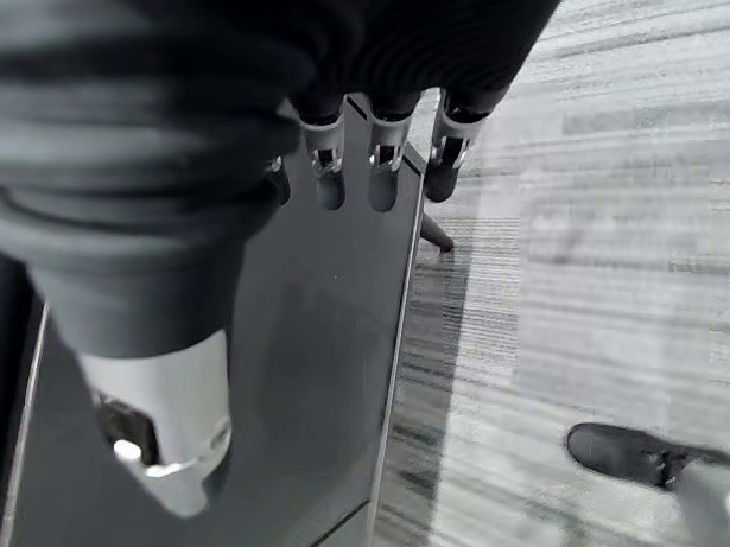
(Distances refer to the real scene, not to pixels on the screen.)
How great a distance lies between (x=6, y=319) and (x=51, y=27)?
0.496 ft

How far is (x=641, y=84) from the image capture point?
55.4 centimetres

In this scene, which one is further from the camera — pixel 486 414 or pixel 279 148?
pixel 486 414

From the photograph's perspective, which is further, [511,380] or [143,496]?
[511,380]

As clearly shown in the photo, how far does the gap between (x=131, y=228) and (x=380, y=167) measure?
13.2cm

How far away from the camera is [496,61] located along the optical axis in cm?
9.3

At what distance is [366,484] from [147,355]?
402mm

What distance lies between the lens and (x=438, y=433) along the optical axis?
0.609 metres

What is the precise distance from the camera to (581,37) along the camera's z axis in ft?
1.977

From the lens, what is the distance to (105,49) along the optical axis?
0.044 meters

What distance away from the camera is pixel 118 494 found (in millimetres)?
180

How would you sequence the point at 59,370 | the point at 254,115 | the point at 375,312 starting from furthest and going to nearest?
the point at 375,312 > the point at 59,370 > the point at 254,115

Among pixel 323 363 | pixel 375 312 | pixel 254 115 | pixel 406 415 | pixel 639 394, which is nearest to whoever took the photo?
pixel 254 115

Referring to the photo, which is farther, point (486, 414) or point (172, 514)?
point (486, 414)

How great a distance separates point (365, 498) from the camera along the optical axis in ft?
1.312

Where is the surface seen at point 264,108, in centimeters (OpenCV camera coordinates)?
(-1.7, -2.8, 6.3)

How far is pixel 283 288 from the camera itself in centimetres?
26.9

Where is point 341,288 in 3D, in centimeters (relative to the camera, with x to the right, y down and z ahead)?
(-2.1, 1.3, 33.0)

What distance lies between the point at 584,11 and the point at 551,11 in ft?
2.281

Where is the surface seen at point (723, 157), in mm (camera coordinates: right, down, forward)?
(457, -148, 500)

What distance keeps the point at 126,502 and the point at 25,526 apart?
0.043 metres

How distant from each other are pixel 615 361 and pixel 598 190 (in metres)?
0.240

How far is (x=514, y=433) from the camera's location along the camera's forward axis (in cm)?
55.5
